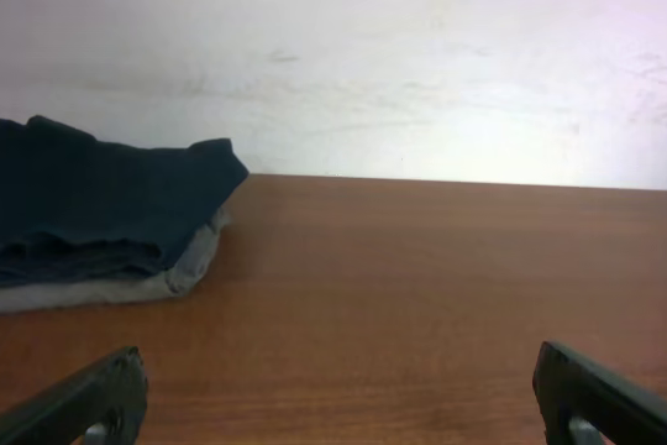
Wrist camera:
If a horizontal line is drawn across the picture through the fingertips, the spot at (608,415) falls below it.
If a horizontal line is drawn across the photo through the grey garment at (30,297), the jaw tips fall below it.
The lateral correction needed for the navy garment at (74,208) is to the left.
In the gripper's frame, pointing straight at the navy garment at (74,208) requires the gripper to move down.
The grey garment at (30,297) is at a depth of 0.316 m.
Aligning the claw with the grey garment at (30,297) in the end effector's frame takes 0.249 m left and 0.120 m down.
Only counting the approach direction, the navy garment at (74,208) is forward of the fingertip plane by 0.258 m.
